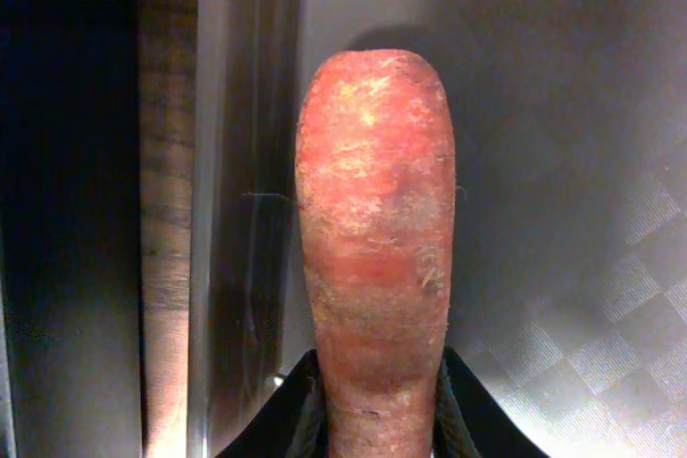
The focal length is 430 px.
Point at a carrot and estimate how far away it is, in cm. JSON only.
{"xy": [374, 138], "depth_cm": 6.7}
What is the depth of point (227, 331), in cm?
8.9
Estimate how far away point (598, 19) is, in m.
0.080
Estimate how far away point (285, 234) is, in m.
0.092
